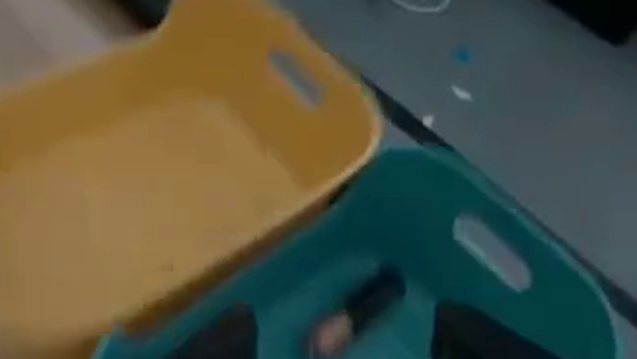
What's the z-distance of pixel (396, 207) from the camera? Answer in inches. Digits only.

9.5

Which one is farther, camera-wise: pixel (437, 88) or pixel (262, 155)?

pixel (437, 88)

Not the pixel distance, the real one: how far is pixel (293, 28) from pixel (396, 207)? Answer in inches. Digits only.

3.1

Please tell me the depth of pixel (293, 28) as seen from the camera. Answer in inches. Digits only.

9.5

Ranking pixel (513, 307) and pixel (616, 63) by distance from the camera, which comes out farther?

pixel (616, 63)

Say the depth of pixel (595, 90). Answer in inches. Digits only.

78.6

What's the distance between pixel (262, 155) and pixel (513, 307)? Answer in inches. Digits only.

4.6

